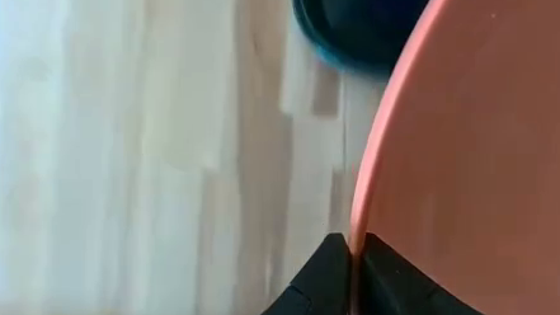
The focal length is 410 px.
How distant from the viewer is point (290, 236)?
322 millimetres

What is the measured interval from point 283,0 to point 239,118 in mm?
100

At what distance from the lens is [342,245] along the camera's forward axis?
0.094 metres

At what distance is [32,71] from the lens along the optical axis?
356 millimetres

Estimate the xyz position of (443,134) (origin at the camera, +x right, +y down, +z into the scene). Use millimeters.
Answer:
(46, -7, 113)

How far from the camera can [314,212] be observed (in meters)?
0.321

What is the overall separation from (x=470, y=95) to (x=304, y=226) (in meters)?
0.224

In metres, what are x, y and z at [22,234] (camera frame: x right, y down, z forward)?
(-0.209, 0.063, 0.350)

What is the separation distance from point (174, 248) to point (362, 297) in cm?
27.0

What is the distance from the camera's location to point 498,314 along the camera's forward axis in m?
0.127

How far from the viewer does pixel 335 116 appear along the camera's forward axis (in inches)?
12.72

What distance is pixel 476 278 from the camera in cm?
12.5

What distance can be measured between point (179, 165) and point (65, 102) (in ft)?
0.354

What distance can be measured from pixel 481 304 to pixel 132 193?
28.2 cm

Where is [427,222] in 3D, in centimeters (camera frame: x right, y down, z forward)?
(4.4, 1.9, 11.8)

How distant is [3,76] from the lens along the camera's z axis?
35.9cm

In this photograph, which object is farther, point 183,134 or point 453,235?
point 183,134

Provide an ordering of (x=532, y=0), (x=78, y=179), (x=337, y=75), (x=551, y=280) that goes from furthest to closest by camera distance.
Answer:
1. (x=78, y=179)
2. (x=337, y=75)
3. (x=551, y=280)
4. (x=532, y=0)

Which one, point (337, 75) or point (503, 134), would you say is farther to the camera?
point (337, 75)

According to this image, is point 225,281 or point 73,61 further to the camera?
point 73,61

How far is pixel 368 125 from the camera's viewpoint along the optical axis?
320 mm

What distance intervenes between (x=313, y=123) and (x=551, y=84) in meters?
0.215

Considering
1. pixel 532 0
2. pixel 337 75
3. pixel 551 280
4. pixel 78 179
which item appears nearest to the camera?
pixel 532 0
